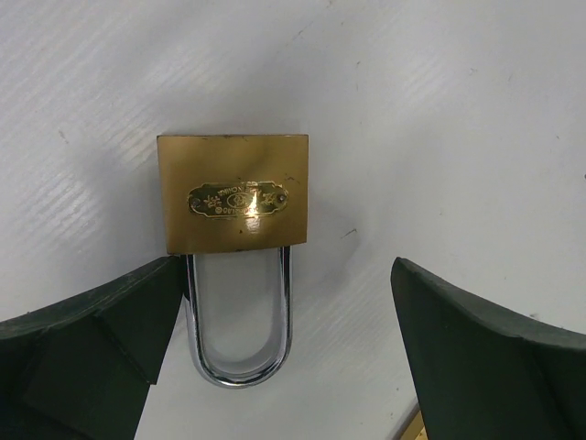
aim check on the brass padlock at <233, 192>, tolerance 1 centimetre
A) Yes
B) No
B
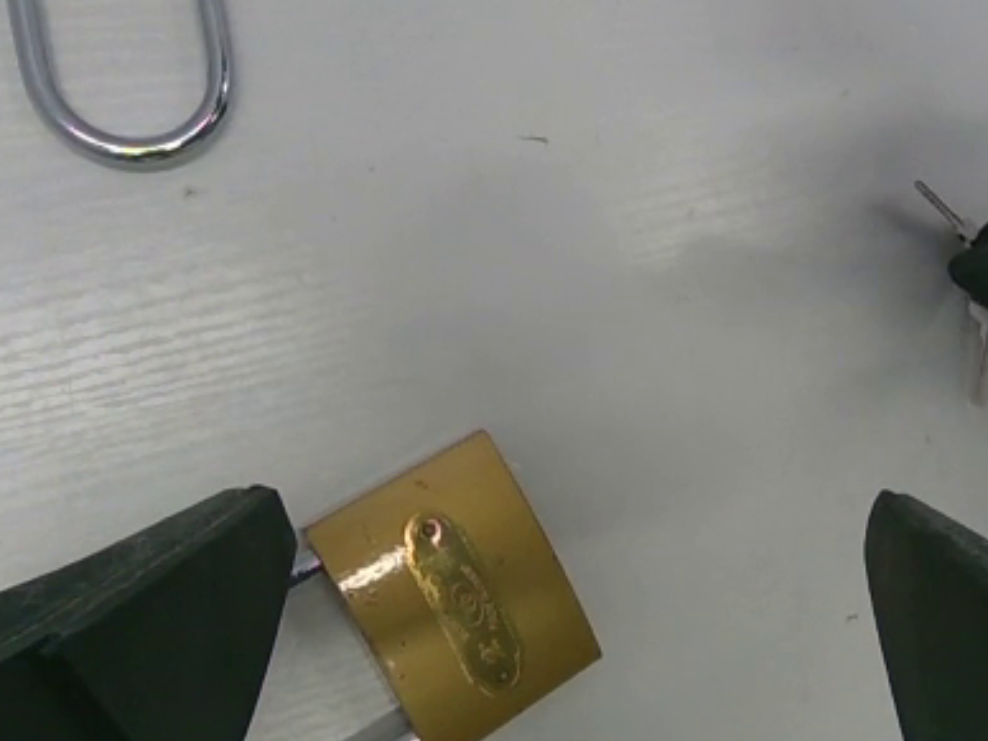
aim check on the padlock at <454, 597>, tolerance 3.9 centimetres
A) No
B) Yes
A
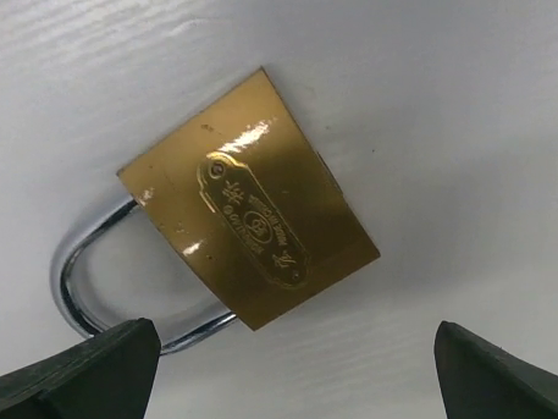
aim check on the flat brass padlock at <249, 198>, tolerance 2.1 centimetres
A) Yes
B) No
B
